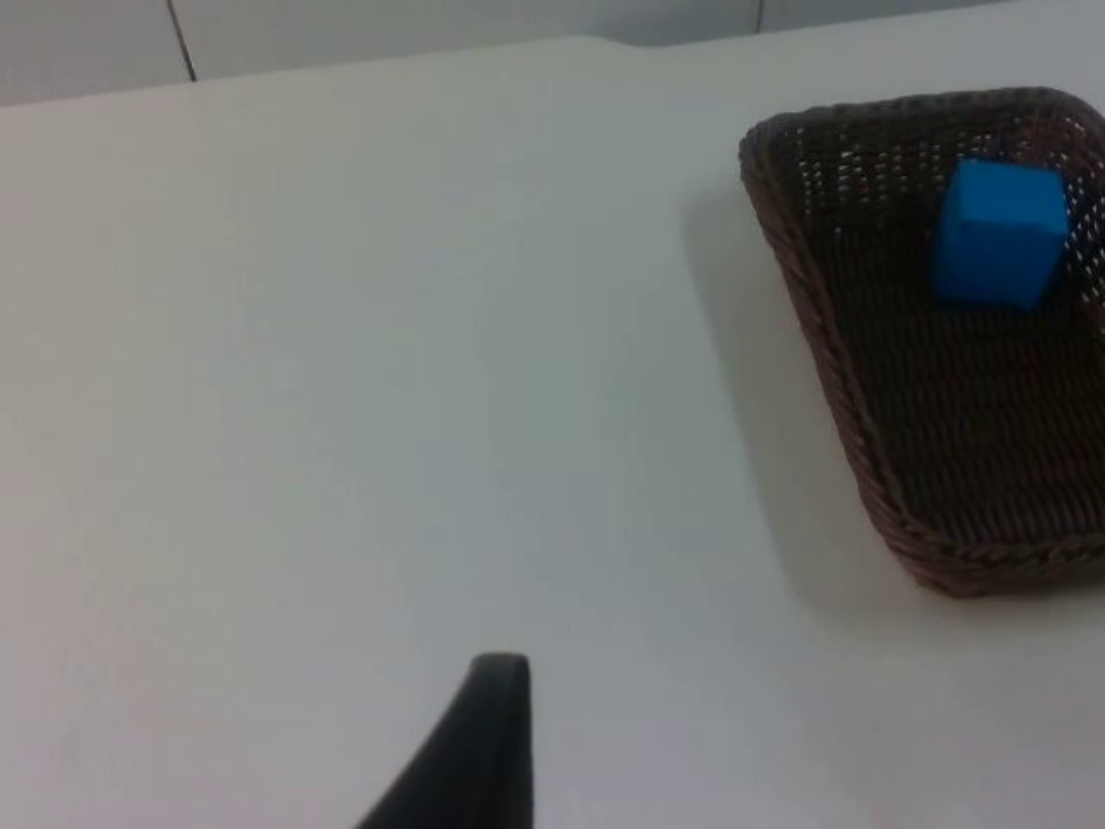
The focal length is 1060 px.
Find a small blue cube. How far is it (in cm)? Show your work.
Pixel: (1003, 216)
Edges: (993, 303), (1010, 164)
Span in the image = sqrt((1010 - 993)**2 + (303 - 164)**2) = 140 px
Real span ~ 6.8 cm
Distance = focal length * real span / span in the image = 1060 * 6.8 / 140 = 51.5 cm
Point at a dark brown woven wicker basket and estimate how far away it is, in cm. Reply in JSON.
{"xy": [969, 410], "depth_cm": 50.2}
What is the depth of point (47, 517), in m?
0.482
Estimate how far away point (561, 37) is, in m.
0.746
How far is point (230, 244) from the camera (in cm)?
60.5
